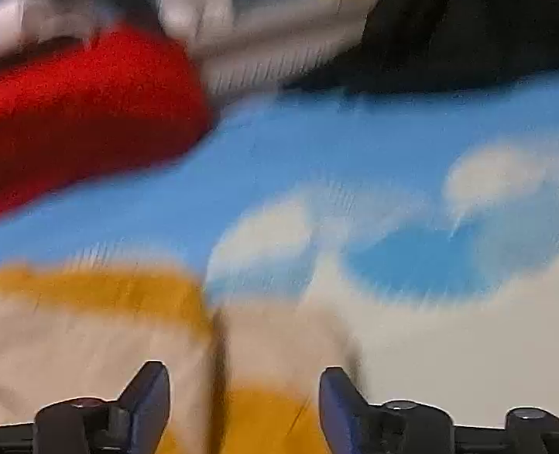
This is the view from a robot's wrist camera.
Measured from the camera, the closer of the spot at pixel (347, 55) and the spot at pixel (379, 422) is the spot at pixel (379, 422).
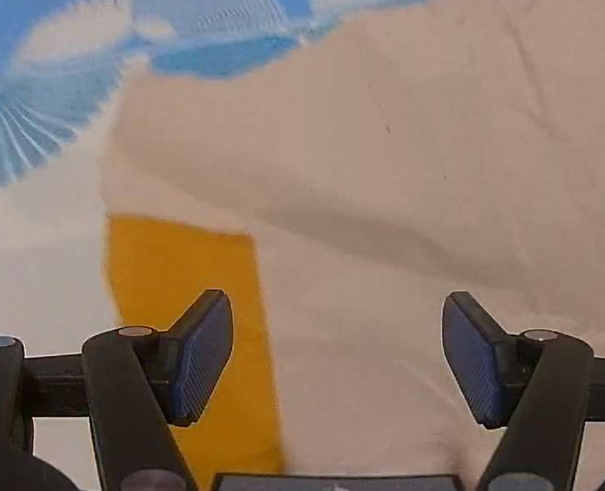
Measured from the camera, the closer of the spot at pixel (384, 320) and the spot at pixel (344, 133) is the spot at pixel (384, 320).
